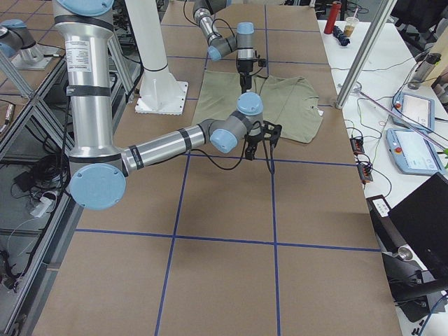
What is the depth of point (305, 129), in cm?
134.5
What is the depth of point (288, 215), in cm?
107.0
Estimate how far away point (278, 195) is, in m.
1.12
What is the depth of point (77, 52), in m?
0.55
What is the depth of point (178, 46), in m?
1.78
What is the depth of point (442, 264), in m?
0.86
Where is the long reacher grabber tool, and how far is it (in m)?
(358, 89), 1.686 m
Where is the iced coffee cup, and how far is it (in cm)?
(349, 25), 202.4 cm
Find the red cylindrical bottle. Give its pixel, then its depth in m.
(333, 15), 1.957 m
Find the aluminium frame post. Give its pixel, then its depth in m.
(384, 10), 1.021 m
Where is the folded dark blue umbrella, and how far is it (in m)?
(338, 33), 2.029 m
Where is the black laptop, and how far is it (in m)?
(416, 226), 0.897 m
